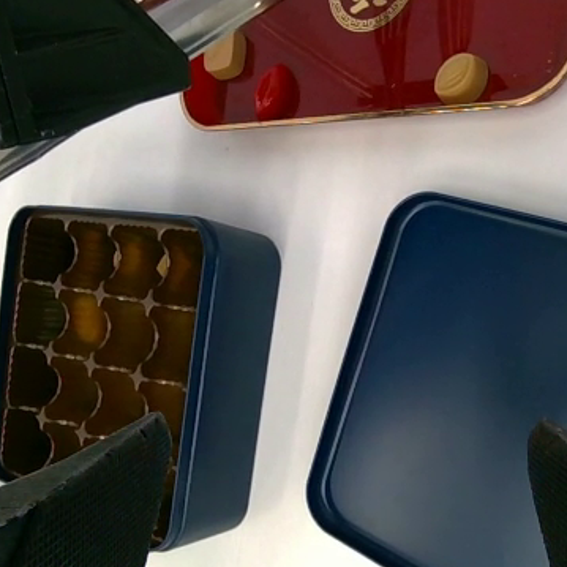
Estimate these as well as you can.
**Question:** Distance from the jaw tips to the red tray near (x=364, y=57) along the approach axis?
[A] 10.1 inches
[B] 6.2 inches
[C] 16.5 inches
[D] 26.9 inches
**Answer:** [A]

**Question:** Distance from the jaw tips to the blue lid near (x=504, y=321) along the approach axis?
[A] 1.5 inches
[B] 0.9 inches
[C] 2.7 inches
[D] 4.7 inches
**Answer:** [D]

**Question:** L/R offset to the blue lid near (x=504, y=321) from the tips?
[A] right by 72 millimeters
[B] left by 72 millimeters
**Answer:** [A]

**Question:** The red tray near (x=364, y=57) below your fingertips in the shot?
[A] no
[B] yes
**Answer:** [A]

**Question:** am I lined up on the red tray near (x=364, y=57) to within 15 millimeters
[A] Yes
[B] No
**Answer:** [B]

